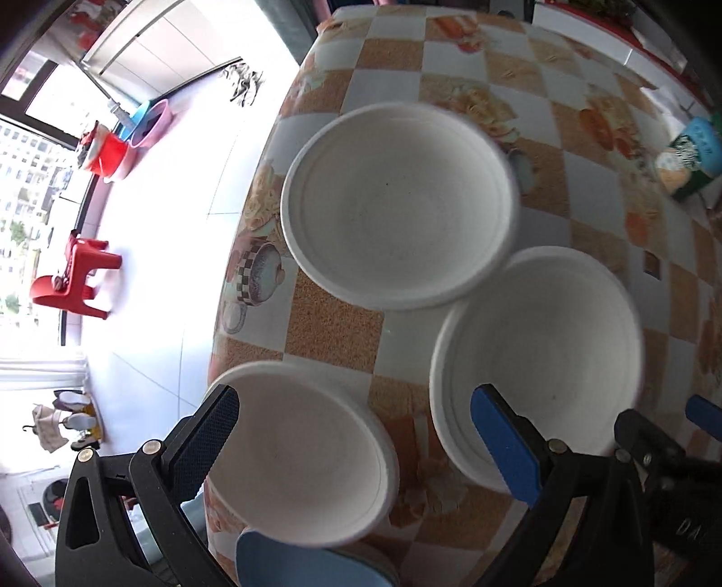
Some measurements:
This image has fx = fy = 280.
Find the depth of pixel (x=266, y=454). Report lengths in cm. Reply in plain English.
Pixel (x=266, y=454) sits 19.1 cm from the camera.
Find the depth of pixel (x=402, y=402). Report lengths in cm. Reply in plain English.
Pixel (x=402, y=402) sits 19.7 cm from the camera.
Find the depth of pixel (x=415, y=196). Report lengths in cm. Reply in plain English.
Pixel (x=415, y=196) sits 17.5 cm from the camera.
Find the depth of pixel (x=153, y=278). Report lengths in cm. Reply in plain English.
Pixel (x=153, y=278) sits 107.1 cm from the camera.
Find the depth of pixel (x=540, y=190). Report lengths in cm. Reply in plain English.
Pixel (x=540, y=190) sits 18.1 cm from the camera.
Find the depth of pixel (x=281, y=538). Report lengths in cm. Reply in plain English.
Pixel (x=281, y=538) sits 14.4 cm from the camera.
